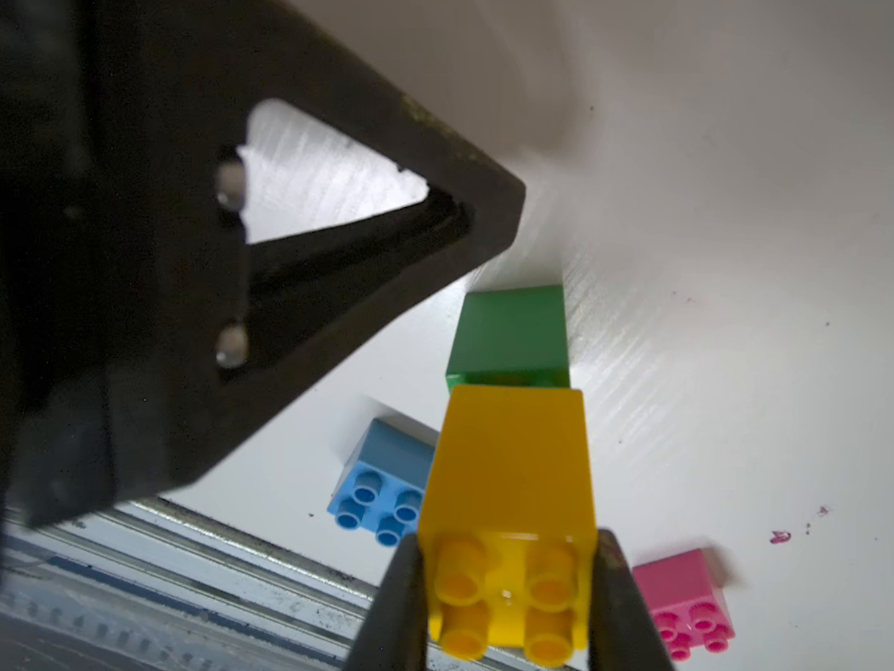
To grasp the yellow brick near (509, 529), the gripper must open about 3.1 centimetres.
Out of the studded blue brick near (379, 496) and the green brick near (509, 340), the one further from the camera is the studded blue brick.
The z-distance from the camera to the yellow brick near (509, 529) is 8.4 centimetres.
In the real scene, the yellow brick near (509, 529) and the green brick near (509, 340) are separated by 5.7 centimetres, point to point.
